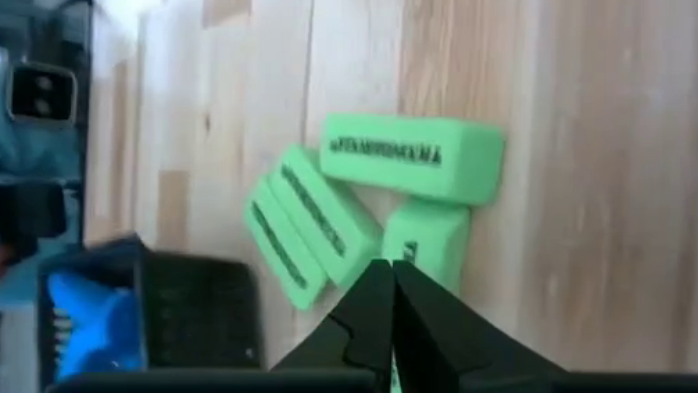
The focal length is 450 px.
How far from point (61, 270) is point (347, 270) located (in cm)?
16.7

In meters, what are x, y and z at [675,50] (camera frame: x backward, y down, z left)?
(-0.093, -0.030, -0.068)

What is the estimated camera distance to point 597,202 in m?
0.10

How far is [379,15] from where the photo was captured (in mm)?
151

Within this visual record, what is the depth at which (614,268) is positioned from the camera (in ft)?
0.33

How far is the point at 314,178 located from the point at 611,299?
0.310ft

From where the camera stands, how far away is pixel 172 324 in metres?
0.15

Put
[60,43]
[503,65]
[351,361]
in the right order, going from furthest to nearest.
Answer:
[60,43] → [503,65] → [351,361]

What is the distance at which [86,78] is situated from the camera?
0.36 meters

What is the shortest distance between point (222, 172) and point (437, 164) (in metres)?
0.13

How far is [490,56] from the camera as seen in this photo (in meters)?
0.12

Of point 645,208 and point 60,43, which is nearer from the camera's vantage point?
point 645,208

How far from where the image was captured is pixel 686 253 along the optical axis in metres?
0.09

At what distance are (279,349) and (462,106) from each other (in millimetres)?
119

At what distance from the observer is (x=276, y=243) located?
0.17 m

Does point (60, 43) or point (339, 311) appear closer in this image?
point (339, 311)

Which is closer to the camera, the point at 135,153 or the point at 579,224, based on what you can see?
the point at 579,224

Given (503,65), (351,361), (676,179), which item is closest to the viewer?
(351,361)

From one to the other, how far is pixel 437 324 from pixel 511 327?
0.05 m

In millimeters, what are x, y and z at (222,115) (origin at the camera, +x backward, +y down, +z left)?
(-219, -39, 61)

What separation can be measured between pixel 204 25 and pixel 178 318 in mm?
154

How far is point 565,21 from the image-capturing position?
109 mm

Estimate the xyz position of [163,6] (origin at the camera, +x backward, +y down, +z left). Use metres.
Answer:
(-0.272, -0.115, 0.113)
